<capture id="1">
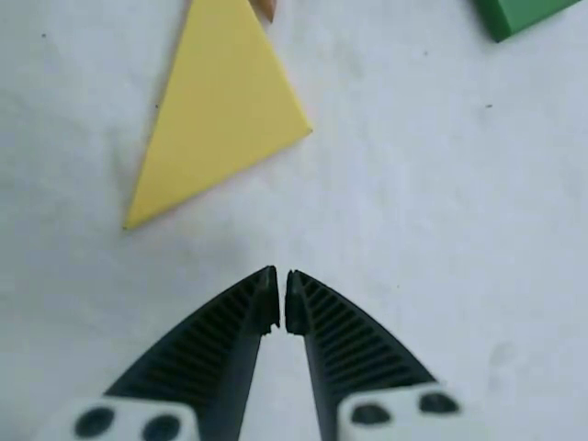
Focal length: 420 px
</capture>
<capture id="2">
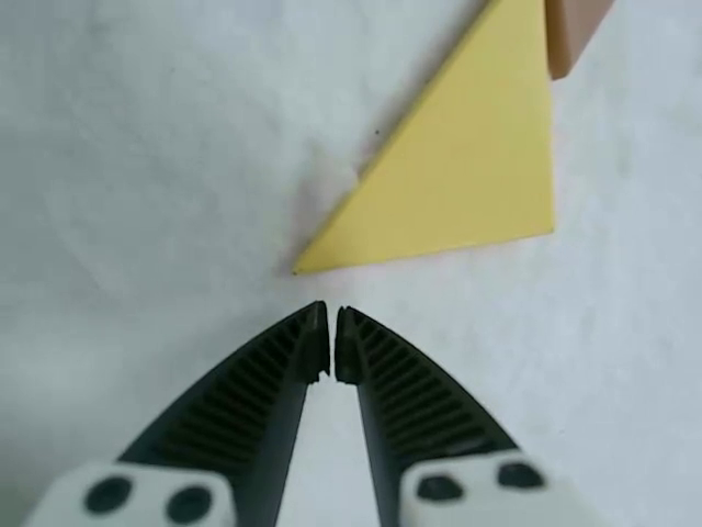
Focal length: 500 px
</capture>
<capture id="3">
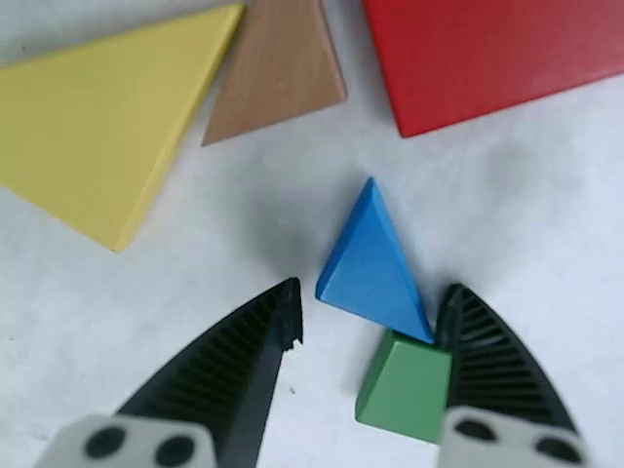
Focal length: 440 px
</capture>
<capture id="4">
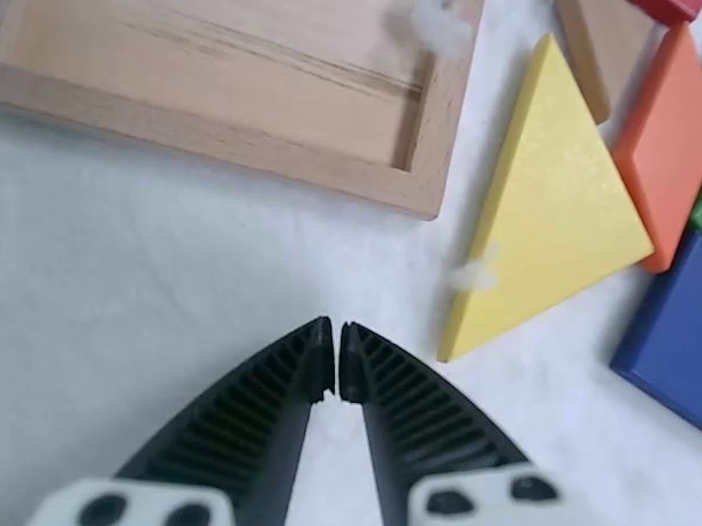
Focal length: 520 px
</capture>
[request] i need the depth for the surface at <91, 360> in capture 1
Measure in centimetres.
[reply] Approximately 15.0 cm
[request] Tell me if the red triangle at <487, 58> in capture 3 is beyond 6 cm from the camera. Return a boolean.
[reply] True
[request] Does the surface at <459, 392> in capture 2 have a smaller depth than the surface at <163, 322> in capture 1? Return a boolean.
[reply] True
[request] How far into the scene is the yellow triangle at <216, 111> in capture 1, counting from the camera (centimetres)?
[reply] Approximately 14.9 cm
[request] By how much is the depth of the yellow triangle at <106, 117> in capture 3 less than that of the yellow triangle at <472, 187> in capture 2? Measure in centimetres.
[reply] 3.4 cm
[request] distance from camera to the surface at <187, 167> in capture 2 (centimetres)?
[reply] Approximately 13.6 cm
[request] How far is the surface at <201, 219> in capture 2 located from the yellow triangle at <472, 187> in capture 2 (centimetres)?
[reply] Approximately 7.6 cm
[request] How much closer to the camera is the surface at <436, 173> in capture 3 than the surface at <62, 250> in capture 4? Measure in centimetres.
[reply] 2.2 cm
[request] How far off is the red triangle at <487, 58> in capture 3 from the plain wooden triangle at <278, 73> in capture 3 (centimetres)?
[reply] Approximately 4.4 cm
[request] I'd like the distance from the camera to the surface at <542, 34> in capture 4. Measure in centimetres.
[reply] Approximately 15.9 cm
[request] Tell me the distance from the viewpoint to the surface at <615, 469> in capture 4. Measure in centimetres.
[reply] Approximately 16.2 cm
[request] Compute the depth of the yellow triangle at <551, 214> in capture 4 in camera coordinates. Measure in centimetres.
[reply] Approximately 15.4 cm
